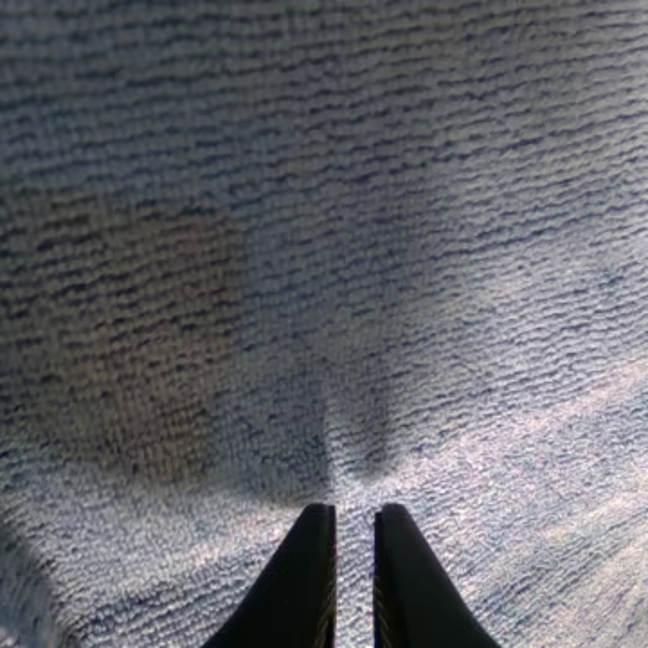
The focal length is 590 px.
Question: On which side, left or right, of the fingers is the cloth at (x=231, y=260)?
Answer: left

